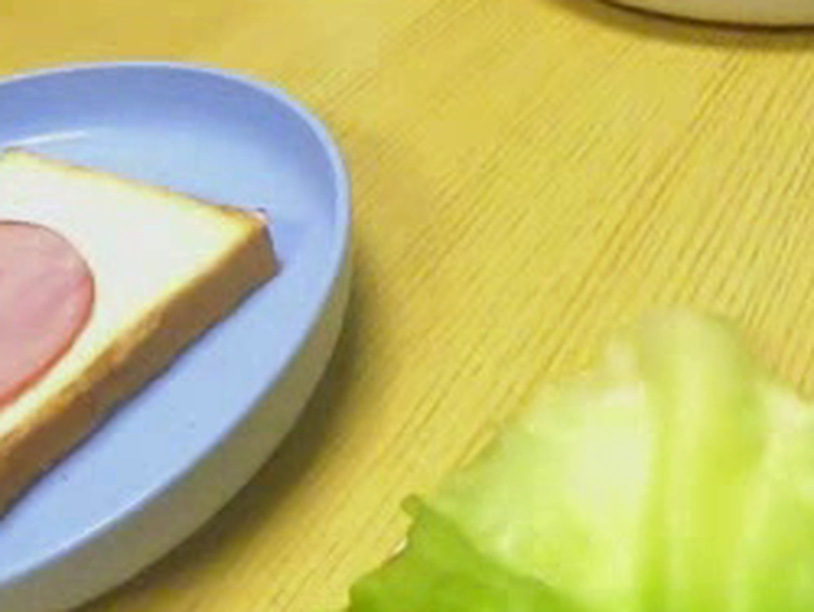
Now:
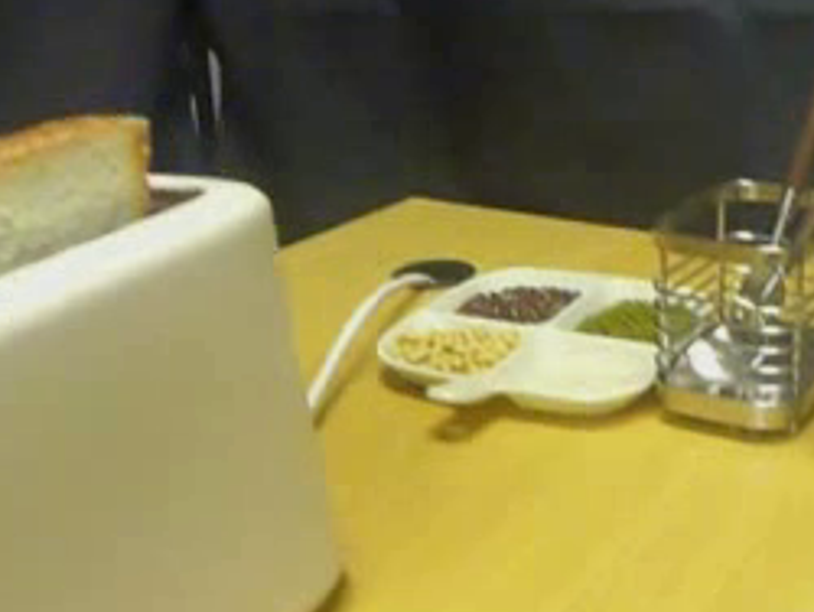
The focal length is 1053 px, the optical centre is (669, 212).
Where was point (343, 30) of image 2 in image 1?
out of view
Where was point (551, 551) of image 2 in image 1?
[17, 62]
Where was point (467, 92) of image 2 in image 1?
out of view
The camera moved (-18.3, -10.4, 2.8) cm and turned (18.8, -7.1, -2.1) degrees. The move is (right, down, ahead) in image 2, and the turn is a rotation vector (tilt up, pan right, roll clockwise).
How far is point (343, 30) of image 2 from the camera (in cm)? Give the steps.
In image 1: out of view, so can't triangulate
Depth ≈ 88.5 cm
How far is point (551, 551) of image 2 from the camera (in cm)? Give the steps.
In image 1: (17, 62)
Lens distortion: too large to triangulate
Depth ≈ 39.2 cm
